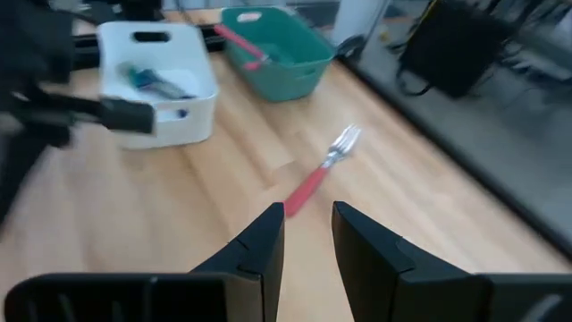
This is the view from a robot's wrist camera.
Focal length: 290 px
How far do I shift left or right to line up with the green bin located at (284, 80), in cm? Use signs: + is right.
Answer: -1.0
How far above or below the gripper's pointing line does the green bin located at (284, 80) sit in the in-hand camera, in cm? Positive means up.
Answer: 1.6
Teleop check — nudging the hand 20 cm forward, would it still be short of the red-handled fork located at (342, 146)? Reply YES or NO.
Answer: YES
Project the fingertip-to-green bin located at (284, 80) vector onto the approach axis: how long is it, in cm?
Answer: 38.4
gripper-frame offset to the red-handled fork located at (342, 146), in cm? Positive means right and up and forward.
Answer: (8.2, -8.2, 34.4)
